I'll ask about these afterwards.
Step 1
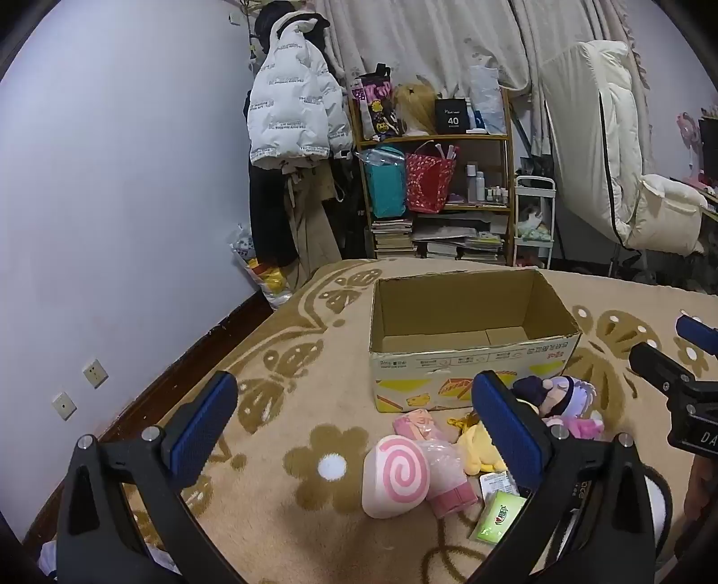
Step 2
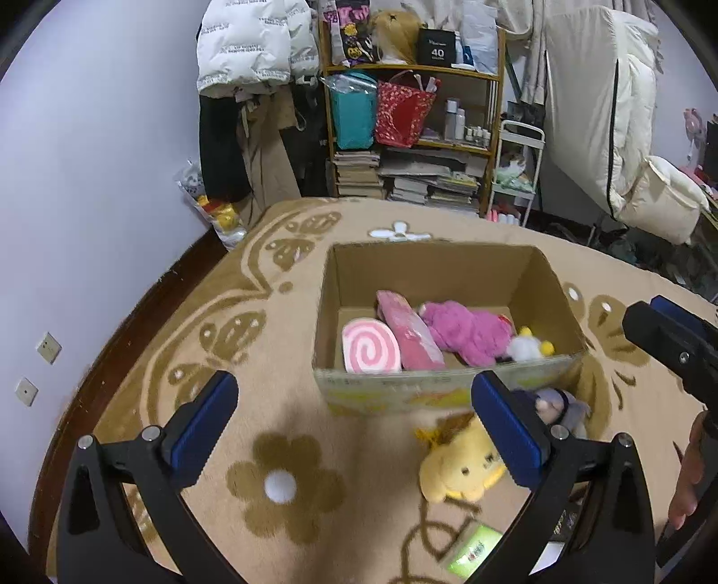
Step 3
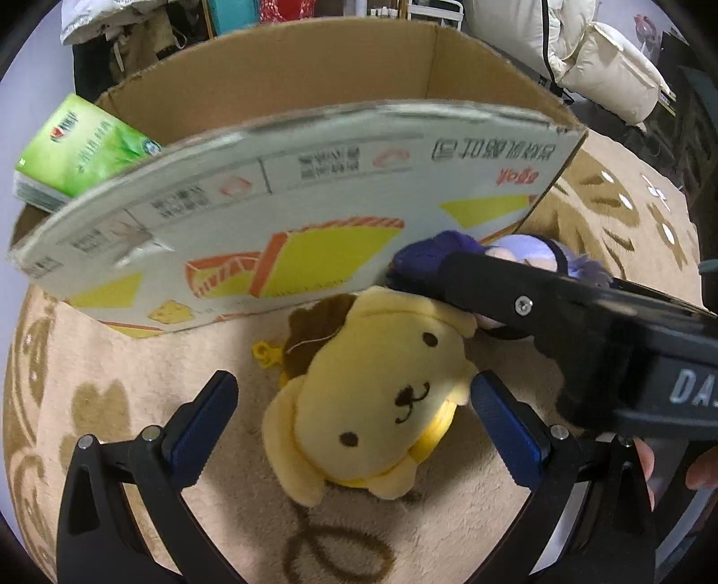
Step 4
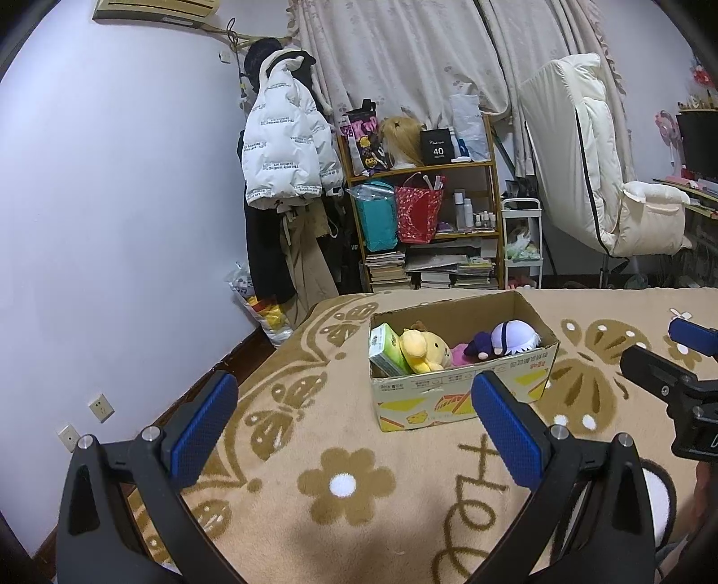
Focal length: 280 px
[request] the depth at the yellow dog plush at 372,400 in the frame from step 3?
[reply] 3.5in.
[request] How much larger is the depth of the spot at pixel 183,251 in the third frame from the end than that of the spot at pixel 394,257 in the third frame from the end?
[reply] 32.0in.
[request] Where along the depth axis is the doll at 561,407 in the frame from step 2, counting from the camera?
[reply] 7.5in.
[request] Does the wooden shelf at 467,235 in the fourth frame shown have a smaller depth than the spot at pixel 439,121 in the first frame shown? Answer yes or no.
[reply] No.
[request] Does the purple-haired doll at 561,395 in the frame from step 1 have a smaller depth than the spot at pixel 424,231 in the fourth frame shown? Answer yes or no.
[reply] Yes.
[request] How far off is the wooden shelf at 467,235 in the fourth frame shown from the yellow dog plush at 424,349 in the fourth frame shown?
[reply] 40.9in.
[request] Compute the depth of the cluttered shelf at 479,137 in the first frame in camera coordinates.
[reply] 37.4in.
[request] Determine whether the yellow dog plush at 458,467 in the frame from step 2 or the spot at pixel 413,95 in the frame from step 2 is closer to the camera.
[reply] The yellow dog plush at 458,467 in the frame from step 2.
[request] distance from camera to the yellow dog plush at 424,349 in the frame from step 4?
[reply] 11.7in.
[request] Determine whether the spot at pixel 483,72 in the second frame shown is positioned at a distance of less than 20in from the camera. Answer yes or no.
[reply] No.
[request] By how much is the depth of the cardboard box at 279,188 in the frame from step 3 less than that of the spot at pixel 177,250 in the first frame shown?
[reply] 35.9in.
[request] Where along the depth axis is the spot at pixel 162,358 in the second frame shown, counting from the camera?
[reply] 12.7in.
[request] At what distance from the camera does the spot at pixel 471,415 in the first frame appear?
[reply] 10.8in.
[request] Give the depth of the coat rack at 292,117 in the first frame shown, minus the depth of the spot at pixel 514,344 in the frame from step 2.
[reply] 22.4in.
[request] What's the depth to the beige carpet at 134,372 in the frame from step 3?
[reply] 4.9in.
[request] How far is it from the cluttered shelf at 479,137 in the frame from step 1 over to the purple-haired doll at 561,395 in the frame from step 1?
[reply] 43.1in.
